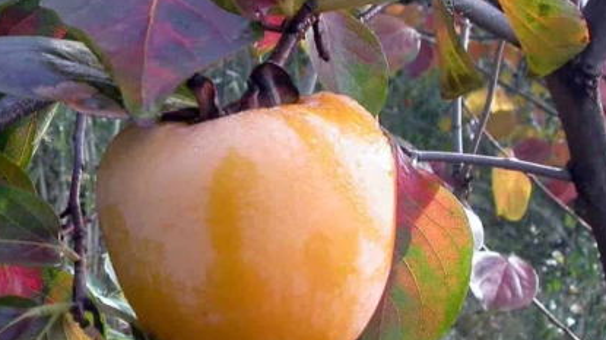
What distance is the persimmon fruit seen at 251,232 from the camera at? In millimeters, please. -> About 377 millimeters.
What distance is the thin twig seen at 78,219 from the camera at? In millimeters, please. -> About 503 millimeters.
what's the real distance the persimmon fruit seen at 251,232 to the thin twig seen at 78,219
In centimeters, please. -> Somewhere around 13 centimeters.
